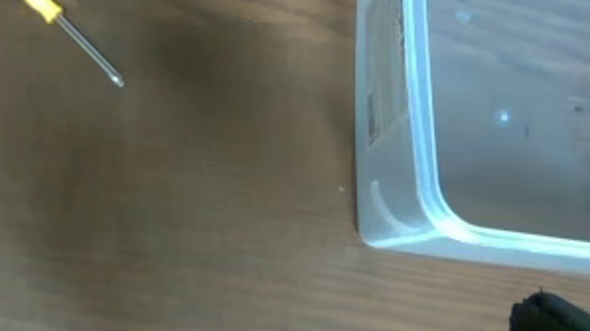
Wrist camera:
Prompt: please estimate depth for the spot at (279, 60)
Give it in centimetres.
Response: 34.8cm

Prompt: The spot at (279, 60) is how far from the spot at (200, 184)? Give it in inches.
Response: 3.3in

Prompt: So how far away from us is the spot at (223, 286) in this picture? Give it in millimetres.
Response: 307mm

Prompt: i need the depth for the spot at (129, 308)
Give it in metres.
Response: 0.292m

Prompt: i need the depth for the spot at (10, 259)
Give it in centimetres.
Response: 28.2cm

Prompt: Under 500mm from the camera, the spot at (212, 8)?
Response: Yes

